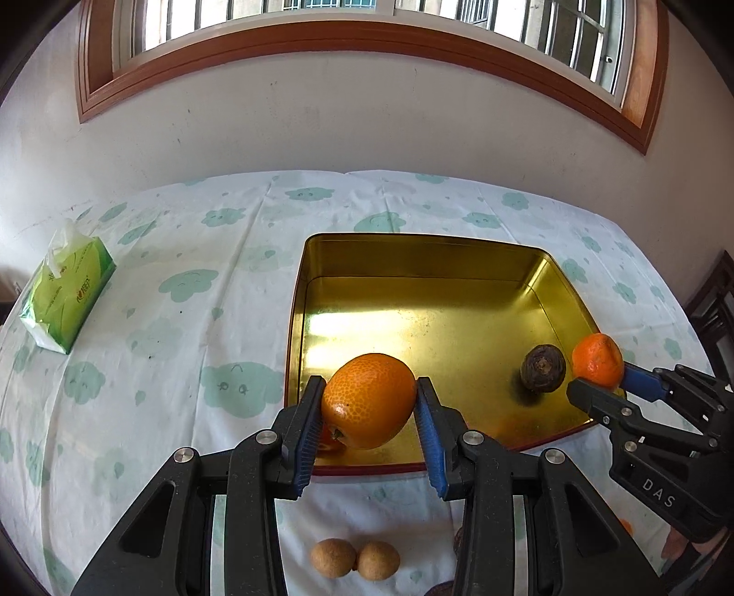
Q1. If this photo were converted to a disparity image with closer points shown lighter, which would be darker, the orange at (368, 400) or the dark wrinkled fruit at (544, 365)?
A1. the dark wrinkled fruit

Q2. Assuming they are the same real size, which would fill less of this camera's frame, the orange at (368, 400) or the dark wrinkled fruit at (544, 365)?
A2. the dark wrinkled fruit

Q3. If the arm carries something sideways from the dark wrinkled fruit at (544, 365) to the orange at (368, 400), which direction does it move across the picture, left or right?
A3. left

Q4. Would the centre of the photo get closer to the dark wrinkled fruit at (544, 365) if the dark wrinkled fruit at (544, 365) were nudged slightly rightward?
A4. no

